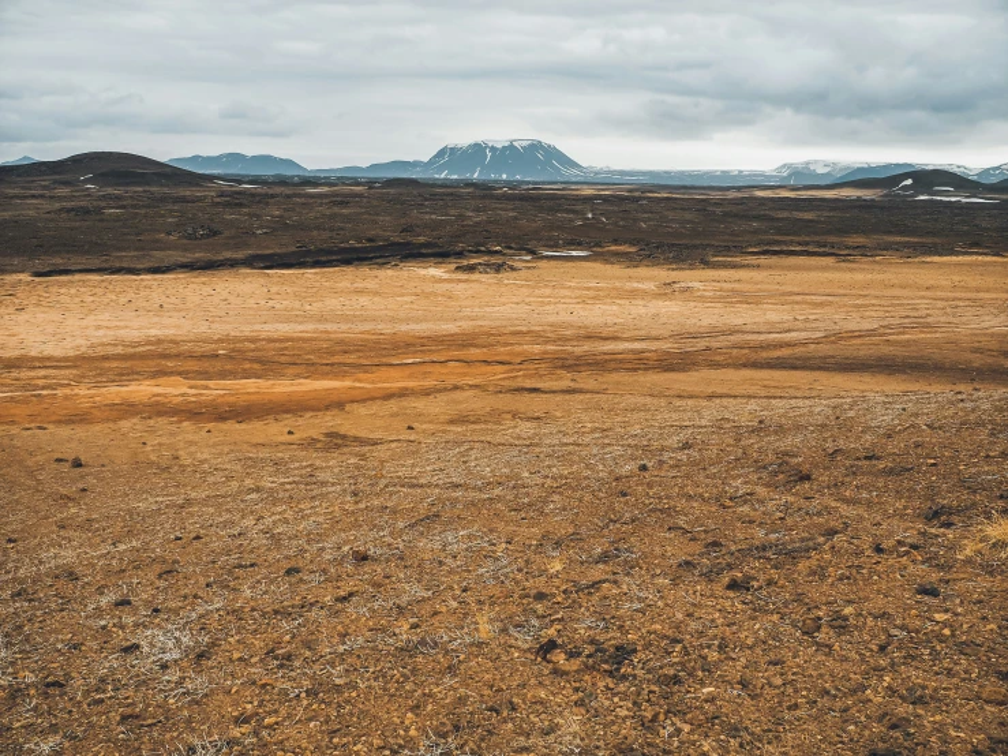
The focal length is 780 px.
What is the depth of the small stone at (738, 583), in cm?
736.7
